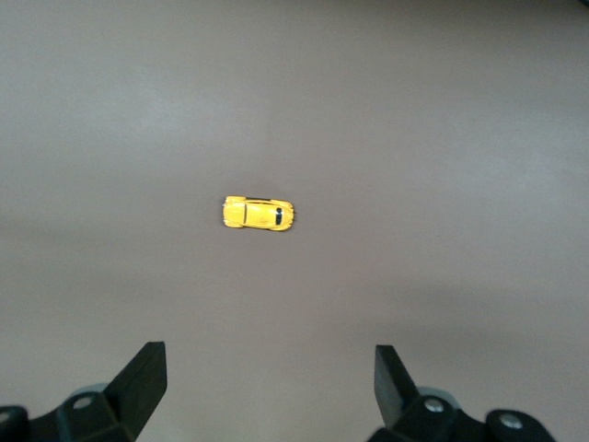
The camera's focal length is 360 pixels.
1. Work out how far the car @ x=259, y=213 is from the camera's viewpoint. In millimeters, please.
Approx. 528 millimeters
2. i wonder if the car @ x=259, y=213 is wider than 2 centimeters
Yes
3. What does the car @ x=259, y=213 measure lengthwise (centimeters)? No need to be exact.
Approx. 11 centimeters
